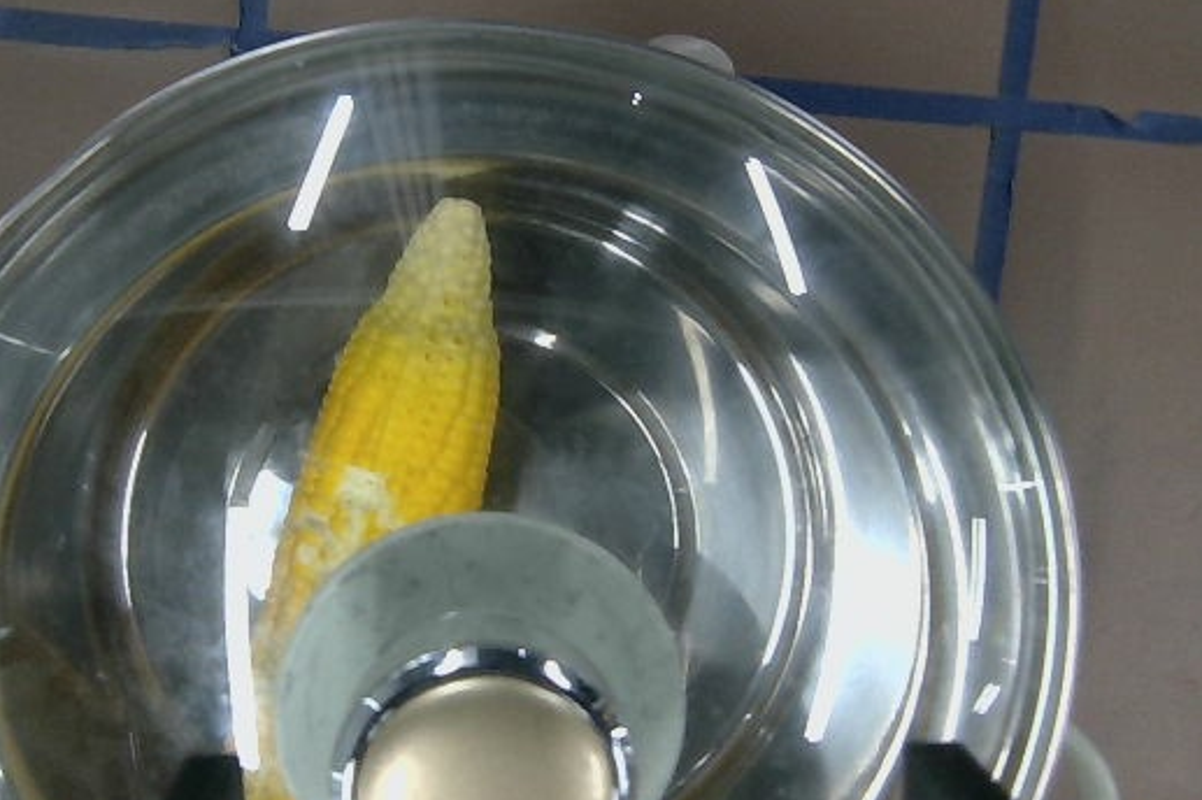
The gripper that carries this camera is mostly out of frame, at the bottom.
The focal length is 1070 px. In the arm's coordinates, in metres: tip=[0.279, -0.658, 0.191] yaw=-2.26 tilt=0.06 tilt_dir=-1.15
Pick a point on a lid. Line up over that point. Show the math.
Lid: at (670, 338)
Spot straight below the gripper: (568, 775)
Error right in the image ≈ 0.042 m
Error up in the image ≈ 0.063 m
Image right, in the arm's axes = (cos(yaw), sin(yaw)) = (cos(-2.26), sin(-2.26)) = (-0.636, -0.772)
Image up, in the arm's axes = (-sin(yaw), cos(yaw)) = (0.772, -0.636)
Move = error right * image right + error up * image up = 0.042 * (-0.636, -0.772) + 0.063 * (0.772, -0.636) = (0.022, -0.072) m
New position = tip + move = (0.279, -0.658) + (0.022, -0.072) = (0.301, -0.730) m
Length of the move = sqrt(0.022^2 + (-0.072)^2) = 0.075 m
Lined up before the move (within 0.02 m)? 0.075 >= 0.02, so no
